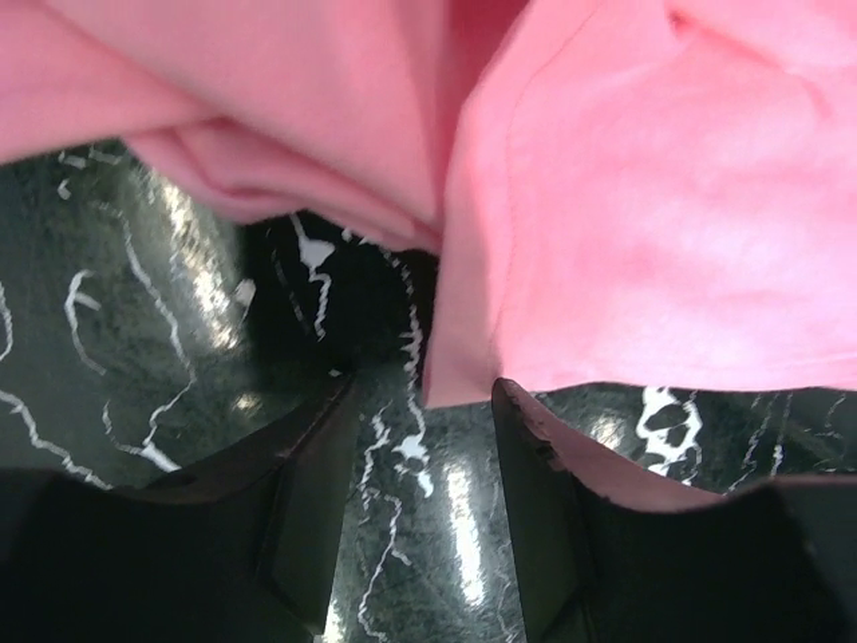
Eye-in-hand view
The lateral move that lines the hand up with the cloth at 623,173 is 5 cm right.
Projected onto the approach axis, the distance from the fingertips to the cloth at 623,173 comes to 4 cm.
